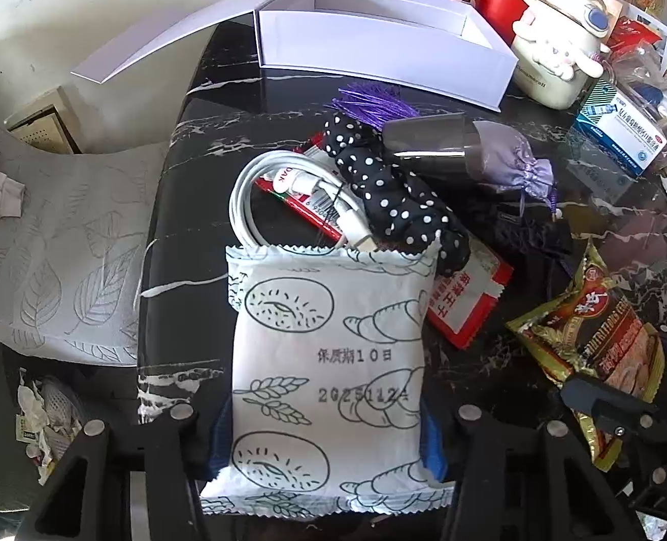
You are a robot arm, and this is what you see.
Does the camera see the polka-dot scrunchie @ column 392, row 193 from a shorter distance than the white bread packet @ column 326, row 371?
no
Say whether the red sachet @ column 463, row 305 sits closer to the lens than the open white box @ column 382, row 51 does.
yes
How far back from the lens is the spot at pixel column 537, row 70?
Roughly 226 mm from the viewpoint.
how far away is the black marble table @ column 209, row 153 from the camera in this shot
182 mm or so.
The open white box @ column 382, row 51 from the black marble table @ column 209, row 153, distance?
About 164 mm apart.
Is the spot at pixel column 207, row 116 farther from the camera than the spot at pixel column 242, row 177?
yes
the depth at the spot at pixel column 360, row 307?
96 mm, roughly.
